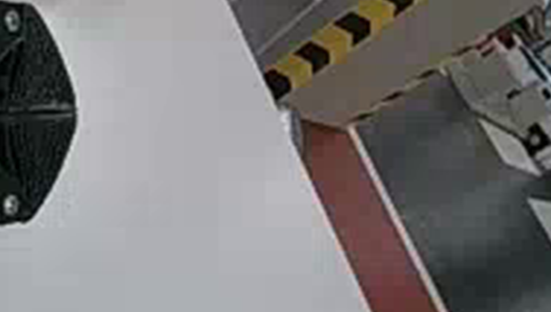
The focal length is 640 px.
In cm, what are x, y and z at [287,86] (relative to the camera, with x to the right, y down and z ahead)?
(4.7, -27.1, 242.3)

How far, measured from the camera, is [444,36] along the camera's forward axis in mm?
2565

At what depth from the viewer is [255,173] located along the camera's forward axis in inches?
18.22

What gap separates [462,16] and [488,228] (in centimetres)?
240.0

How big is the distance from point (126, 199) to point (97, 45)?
10.9 centimetres

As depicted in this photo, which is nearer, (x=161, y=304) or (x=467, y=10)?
(x=161, y=304)

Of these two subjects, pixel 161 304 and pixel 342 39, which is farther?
pixel 342 39

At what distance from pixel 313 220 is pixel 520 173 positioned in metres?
6.909

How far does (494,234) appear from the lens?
4.521 meters

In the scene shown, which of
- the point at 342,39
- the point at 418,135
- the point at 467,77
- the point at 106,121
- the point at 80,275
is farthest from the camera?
the point at 467,77

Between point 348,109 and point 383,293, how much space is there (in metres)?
0.809

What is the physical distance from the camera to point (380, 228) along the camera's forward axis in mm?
2945

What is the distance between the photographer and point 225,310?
0.364m

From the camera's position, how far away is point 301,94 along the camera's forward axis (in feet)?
8.289

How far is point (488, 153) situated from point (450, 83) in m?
0.929

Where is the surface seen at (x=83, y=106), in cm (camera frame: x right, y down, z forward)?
(-10.8, -2.8, 35.6)

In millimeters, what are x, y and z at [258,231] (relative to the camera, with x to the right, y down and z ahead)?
(-11, 50, 428)

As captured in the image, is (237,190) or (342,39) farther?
(342,39)

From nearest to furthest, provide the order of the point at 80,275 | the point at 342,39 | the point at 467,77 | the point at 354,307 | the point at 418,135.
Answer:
the point at 80,275, the point at 354,307, the point at 342,39, the point at 418,135, the point at 467,77

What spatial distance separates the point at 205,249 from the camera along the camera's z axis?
378mm

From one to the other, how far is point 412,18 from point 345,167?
90.2 centimetres

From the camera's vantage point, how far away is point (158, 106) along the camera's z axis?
41.3cm

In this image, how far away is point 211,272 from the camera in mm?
370
